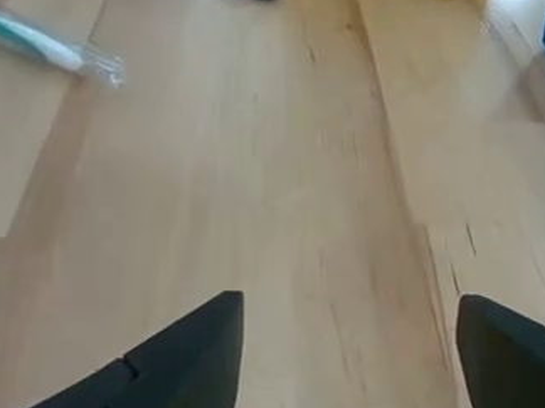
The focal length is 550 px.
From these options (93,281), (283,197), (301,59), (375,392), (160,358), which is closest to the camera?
(160,358)

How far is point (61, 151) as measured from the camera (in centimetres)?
21.2

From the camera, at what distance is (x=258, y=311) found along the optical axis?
0.556 feet

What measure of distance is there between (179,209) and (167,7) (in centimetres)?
14.5

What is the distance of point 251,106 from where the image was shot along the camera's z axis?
0.240 metres

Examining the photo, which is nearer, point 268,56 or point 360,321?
point 360,321

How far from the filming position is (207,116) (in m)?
0.233

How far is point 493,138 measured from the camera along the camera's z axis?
23.7cm

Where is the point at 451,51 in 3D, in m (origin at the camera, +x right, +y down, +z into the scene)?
(0.095, -0.081, 0.286)

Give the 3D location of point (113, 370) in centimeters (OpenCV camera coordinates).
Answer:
(-2.1, 2.2, 7.2)

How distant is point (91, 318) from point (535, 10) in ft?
1.017

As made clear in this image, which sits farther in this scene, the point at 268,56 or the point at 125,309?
the point at 268,56

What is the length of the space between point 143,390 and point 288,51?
0.230 m

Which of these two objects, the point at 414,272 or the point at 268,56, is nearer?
the point at 414,272

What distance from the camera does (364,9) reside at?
31.0 cm

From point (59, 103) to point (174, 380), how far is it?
19.0 cm

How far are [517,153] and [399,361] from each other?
0.121 m

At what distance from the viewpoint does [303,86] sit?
0.829ft

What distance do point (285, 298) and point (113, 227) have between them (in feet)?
0.209

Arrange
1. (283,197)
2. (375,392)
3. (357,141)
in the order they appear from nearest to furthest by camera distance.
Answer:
(375,392) < (283,197) < (357,141)

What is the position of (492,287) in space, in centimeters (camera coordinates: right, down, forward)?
(7.5, 2.9, 18.1)

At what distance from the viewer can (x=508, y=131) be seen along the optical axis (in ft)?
0.791

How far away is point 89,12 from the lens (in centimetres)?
28.3
